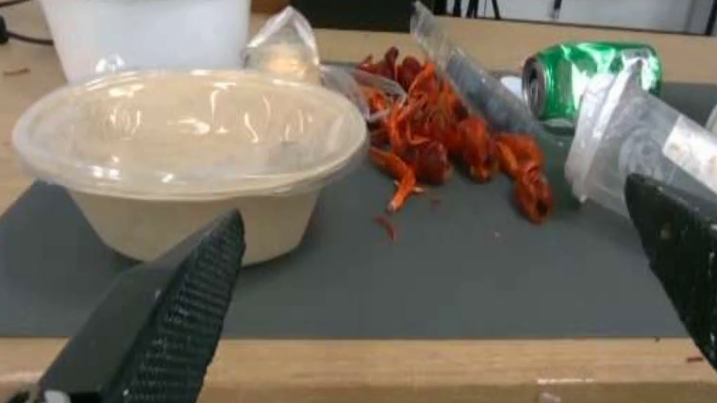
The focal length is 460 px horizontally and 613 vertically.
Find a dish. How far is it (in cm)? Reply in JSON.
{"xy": [185, 143], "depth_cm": 34.0}
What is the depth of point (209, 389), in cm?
23.4
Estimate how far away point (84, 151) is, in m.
0.289
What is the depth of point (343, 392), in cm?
24.1
